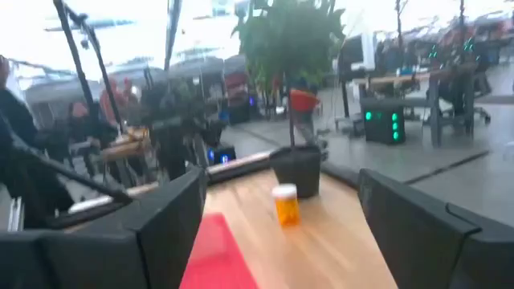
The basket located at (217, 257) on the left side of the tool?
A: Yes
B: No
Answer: A
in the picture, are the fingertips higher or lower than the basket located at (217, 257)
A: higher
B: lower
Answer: A
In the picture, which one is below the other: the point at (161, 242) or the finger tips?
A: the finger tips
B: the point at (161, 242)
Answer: B
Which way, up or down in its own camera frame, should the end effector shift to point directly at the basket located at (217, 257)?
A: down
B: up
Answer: A
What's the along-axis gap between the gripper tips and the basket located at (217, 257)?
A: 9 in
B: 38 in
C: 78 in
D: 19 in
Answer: A
